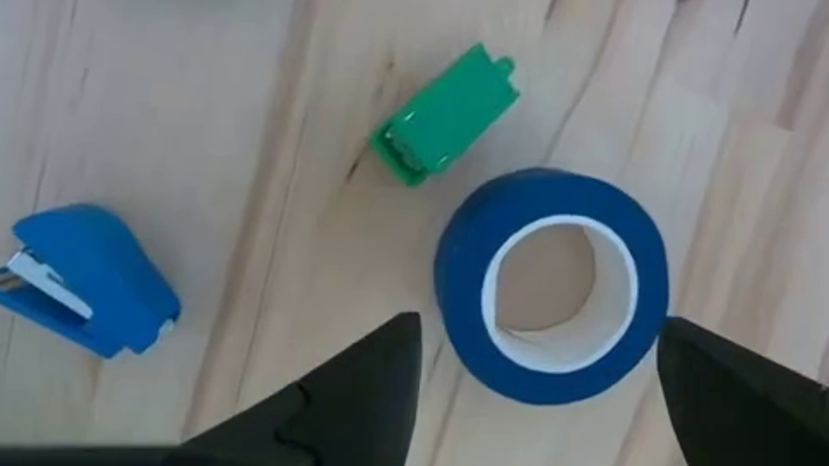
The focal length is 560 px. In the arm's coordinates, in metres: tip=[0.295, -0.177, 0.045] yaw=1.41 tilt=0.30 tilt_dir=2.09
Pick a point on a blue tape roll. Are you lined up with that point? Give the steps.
Blue tape roll: pixel (550, 283)
Spot straight below the gripper: (504, 298)
Error right in the picture ≈ 0.020 m
Error up in the picture ≈ -0.003 m
Picture right, in the arm's axes = (cos(yaw), sin(yaw)) = (cos(1.41), sin(1.41)) = (0.160, 0.987)
Picture up, in the arm's axes = (-sin(yaw), cos(yaw)) = (-0.987, 0.160)
Move = error right × picture right + error up × picture up = 0.020 × (0.160, 0.987) + (-0.003) × (-0.987, 0.160) = (0.006, 0.019) m
Target = tip + move = (0.295, -0.177) + (0.006, 0.019) = (0.301, -0.158) m
Distance to move = √(0.006² + 0.019²) = 0.01992 m
Lined up (within 0.02 m)? 0.01992 < 0.02, so yes
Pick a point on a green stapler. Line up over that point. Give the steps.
Green stapler: pixel (444, 112)
Spot straight below the gripper: (504, 298)
Error right in the picture ≈ -0.014 m
Error up in the picture ≈ 0.044 m
Picture right, in the arm's axes = (cos(yaw), sin(yaw)) = (cos(1.41), sin(1.41)) = (0.160, 0.987)
Picture up, in the arm's axes = (-sin(yaw), cos(yaw)) = (-0.987, 0.160)
Move = error right × picture right + error up × picture up = -0.014 × (0.160, 0.987) + 0.044 × (-0.987, 0.160) = (-0.046, -0.007) m
Target = tip + move = (0.295, -0.177) + (-0.046, -0.007) = (0.249, -0.184) m
Distance to move = √((-0.046)² + (-0.007)²) = 0.047 m
Lined up to begin with (within 0.02 m)? 0.047 ≥ 0.02, so no
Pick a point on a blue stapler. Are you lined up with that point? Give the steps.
Blue stapler: pixel (76, 283)
Spot straight below the gripper: (504, 298)
Error right in the picture ≈ -0.098 m
Error up in the picture ≈ 0.006 m
Picture right, in the arm's axes = (cos(yaw), sin(yaw)) = (cos(1.41), sin(1.41)) = (0.160, 0.987)
Picture up, in the arm's axes = (-sin(yaw), cos(yaw)) = (-0.987, 0.160)
Move = error right × picture right + error up × picture up = -0.098 × (0.160, 0.987) + 0.006 × (-0.987, 0.160) = (-0.022, -0.096) m
Target = tip + move = (0.295, -0.177) + (-0.022, -0.096) = (0.273, -0.273) m
Distance to move = √((-0.022)² + (-0.096)²) = 0.098 m
Lined up (within 0.02 m)? 0.098 ≥ 0.02, so no
